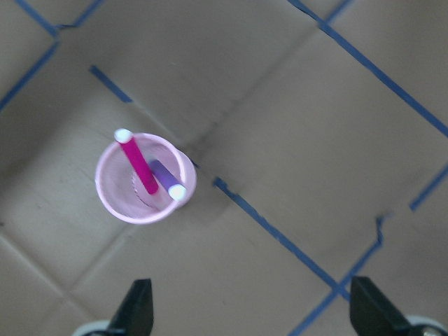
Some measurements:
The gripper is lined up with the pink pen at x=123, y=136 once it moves 11 centimeters to the left and 8 centimeters up.
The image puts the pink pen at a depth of 31 centimeters.
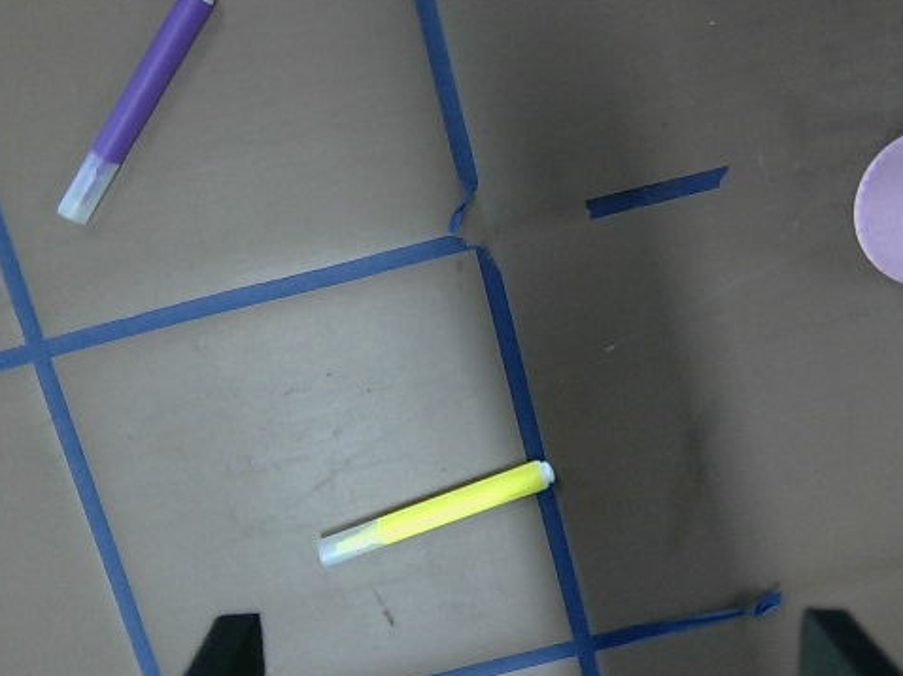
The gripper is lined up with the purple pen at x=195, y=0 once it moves 14 centimeters to the left and 18 centimeters up.
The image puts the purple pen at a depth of 42 centimeters.
